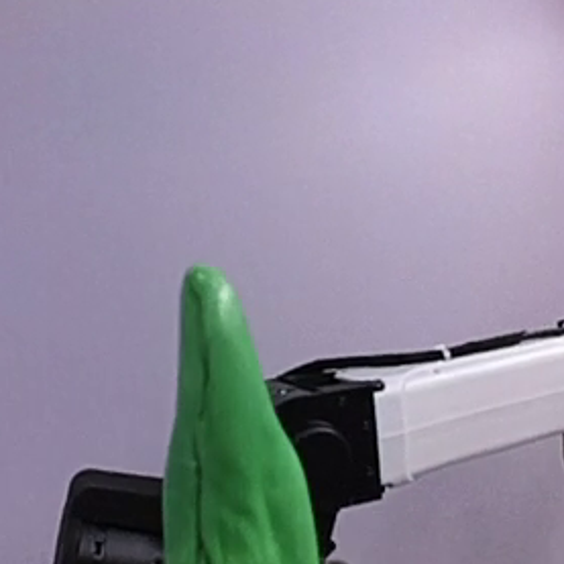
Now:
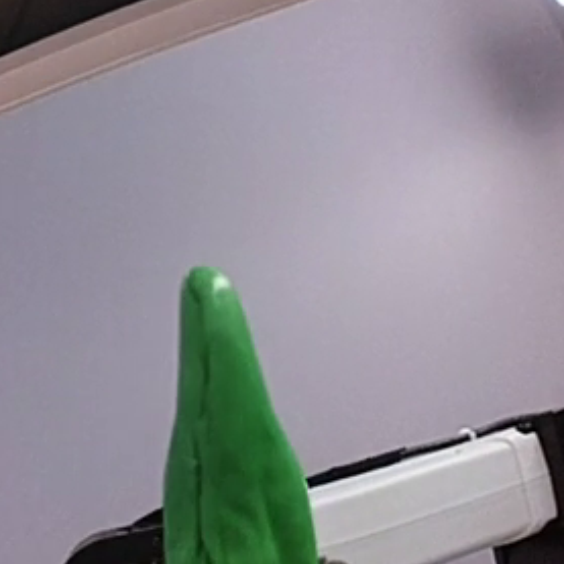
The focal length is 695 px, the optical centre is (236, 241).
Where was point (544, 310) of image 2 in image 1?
out of view
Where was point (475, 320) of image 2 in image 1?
[530, 208]
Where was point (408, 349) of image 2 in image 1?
[465, 224]
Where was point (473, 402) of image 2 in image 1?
[517, 284]
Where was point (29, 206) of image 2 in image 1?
[102, 32]
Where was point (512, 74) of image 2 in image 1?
out of view
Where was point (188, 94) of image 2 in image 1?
out of view
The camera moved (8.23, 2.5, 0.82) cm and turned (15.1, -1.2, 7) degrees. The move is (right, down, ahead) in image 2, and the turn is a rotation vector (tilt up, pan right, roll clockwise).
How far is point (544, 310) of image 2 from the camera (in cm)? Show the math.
Same point in image 1: out of view, so can't triangulate
Depth by eye ≈ 58.5 cm
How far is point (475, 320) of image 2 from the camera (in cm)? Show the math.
Same point in image 1: (530, 208)
Lens distortion: too large to triangulate
Depth by eye ≈ 59.5 cm
